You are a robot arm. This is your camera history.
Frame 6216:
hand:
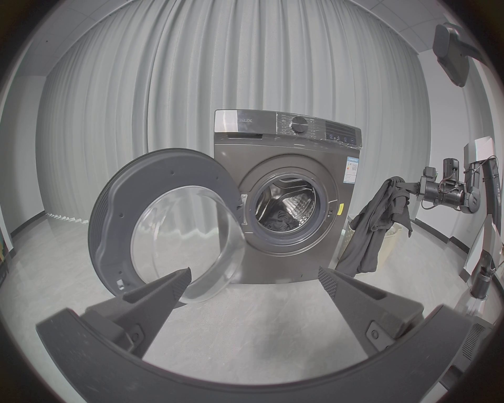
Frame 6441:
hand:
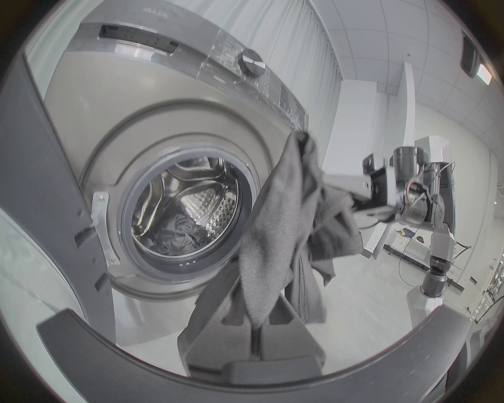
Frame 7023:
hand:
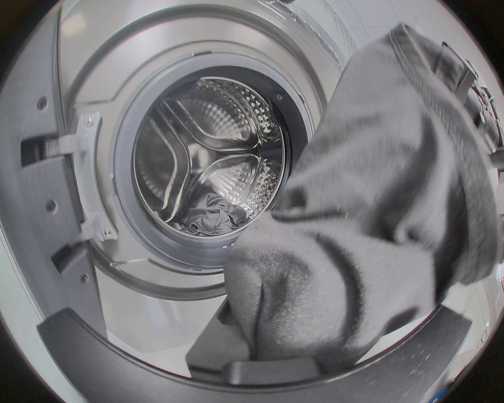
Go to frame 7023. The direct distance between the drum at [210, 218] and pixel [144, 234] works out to 19.2 cm.
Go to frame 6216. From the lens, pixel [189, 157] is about 28.2 cm away.
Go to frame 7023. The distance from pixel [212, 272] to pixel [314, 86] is 38.3 cm.
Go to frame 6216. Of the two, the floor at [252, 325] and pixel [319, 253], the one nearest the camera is the floor at [252, 325].
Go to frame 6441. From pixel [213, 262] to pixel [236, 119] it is 36.6 cm.
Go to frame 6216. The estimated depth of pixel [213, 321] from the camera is 48.5 cm.
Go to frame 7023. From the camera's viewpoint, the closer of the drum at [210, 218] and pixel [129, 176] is pixel [129, 176].
